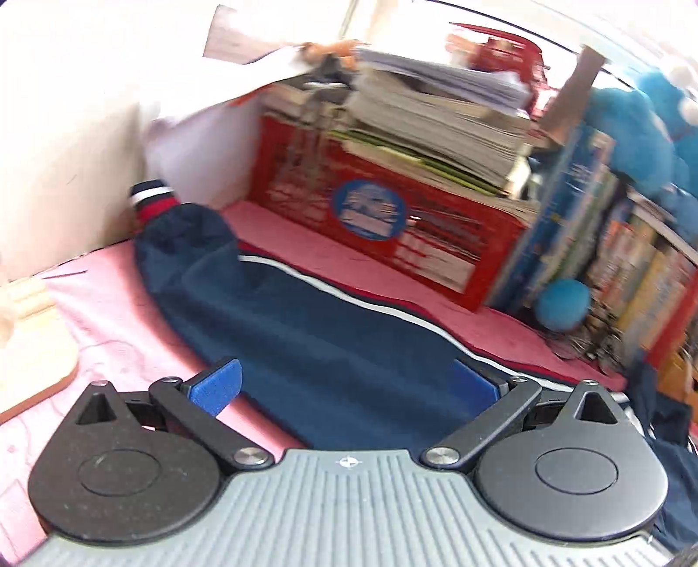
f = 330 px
Which is the more distant of point column 269, row 121 and point column 327, row 312?
=> point column 269, row 121
I wonder if point column 395, row 295 is further away from the camera than point column 201, row 220. True or false?
=> true
Distance of point column 251, row 12 from the lens?
=> 0.302 m
From the camera, how far is point column 304, row 251?
=> 0.385 m
In this photo, does point column 200, row 153 lie less than 0.22 m from the point the shot was taken from? True or false?
=> false
how far between point column 251, row 12 and point column 304, row 251
=> 0.334 m
What distance separates point column 327, row 312 from point column 269, row 121?
=> 0.296 m
